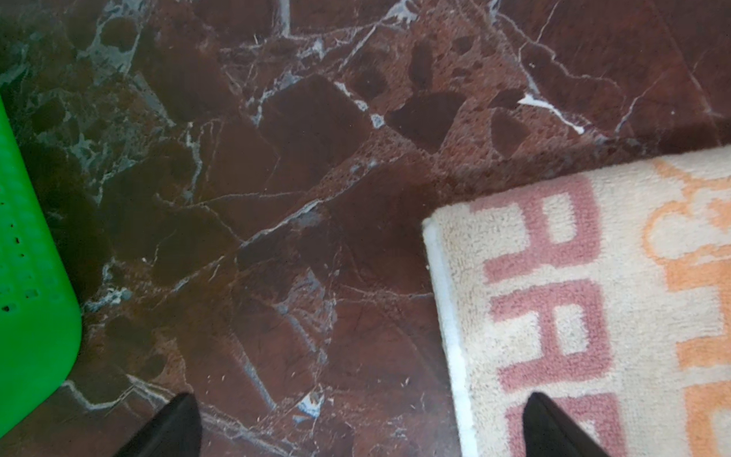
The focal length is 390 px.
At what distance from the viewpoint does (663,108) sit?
0.147 meters

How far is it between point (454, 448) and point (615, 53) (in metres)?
0.162

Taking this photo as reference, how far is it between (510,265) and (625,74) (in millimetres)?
83

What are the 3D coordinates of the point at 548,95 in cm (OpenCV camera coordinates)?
(7.3, -5.0, 15.3)

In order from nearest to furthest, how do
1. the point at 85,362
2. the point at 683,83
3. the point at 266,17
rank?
the point at 683,83 < the point at 266,17 < the point at 85,362

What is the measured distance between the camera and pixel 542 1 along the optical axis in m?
0.150

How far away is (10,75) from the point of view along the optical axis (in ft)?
0.633

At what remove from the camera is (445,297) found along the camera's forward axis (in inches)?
6.37

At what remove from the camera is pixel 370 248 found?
16.9cm

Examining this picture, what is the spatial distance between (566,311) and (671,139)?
0.073 metres

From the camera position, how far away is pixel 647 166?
0.478 ft

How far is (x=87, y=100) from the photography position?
7.34 inches

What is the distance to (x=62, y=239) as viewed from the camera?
194 millimetres

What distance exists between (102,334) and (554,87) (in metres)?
0.232

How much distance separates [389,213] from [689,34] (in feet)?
0.429

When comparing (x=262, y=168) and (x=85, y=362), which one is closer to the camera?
(x=262, y=168)

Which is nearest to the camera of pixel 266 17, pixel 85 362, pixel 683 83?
pixel 683 83

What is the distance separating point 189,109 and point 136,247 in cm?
6.7

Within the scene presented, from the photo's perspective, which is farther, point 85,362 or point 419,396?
point 85,362

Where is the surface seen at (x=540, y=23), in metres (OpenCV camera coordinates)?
(0.070, -0.077, 0.151)

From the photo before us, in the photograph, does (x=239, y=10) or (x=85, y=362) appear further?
(x=85, y=362)

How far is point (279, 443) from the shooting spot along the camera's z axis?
0.600 feet

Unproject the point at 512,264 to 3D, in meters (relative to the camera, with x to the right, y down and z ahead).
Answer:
(0.058, 0.013, 0.157)
